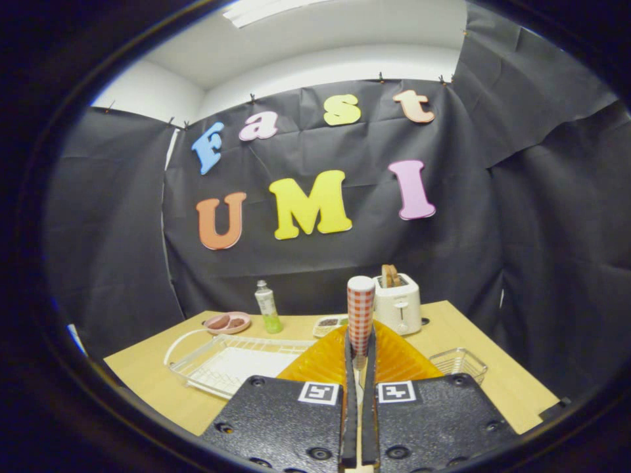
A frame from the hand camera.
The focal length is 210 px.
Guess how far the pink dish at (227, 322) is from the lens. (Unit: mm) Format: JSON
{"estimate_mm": 755}
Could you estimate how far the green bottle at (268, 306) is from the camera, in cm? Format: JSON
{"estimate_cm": 67.0}
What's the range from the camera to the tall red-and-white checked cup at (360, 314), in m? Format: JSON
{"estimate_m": 0.099}
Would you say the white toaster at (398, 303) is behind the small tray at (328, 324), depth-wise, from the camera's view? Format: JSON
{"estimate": false}
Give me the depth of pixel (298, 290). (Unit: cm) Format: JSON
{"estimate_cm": 91.1}
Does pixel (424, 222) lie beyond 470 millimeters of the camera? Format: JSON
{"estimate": true}
